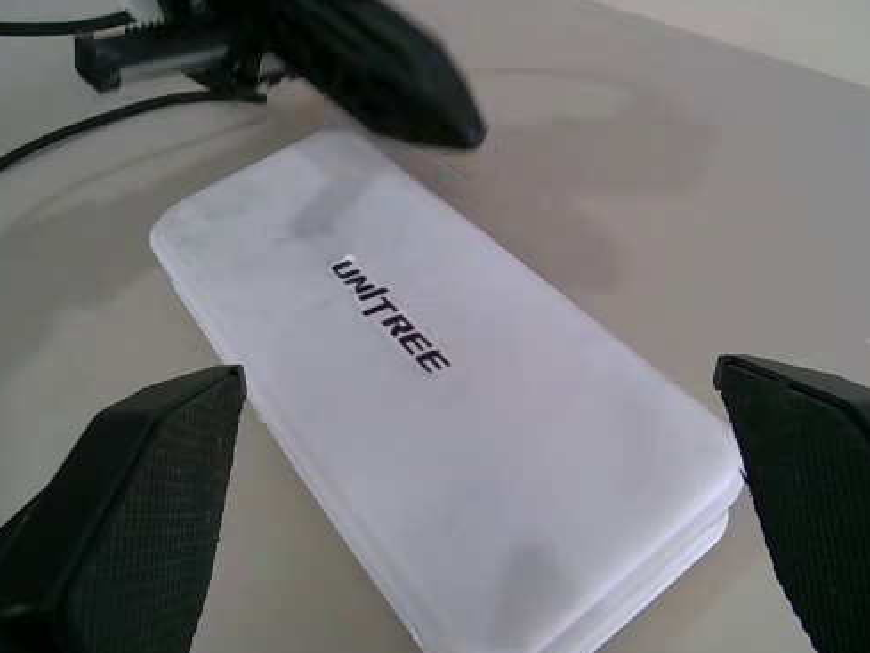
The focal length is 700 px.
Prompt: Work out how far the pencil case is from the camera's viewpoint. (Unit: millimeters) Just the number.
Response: 186

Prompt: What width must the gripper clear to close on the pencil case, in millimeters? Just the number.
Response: 92

